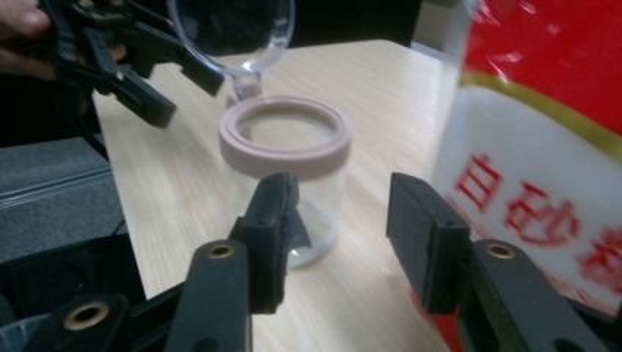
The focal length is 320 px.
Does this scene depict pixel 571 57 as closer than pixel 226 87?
Yes

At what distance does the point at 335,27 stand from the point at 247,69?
1013 millimetres

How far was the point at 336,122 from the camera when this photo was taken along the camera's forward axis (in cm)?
20.1

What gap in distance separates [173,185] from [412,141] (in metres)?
0.266

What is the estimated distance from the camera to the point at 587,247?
0.109 m

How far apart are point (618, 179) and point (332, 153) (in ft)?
0.370

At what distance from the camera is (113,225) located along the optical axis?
3.744 feet

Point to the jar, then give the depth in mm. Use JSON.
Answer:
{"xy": [285, 156], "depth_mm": 163}

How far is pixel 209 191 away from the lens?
0.923 ft

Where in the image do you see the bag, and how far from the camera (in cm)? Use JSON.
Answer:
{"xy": [544, 147], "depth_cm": 11.4}

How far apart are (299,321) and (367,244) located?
0.267ft

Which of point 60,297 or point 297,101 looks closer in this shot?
point 297,101

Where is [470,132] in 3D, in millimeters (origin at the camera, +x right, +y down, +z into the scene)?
(70, -19, 139)

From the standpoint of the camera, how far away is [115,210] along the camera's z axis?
1198 mm

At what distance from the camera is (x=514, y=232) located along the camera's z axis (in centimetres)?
12.8

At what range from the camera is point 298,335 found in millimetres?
185

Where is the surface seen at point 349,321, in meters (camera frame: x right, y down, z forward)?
(0.024, 0.089, 0.193)

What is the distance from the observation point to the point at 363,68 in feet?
1.889

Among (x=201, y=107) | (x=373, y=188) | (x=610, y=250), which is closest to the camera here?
(x=610, y=250)
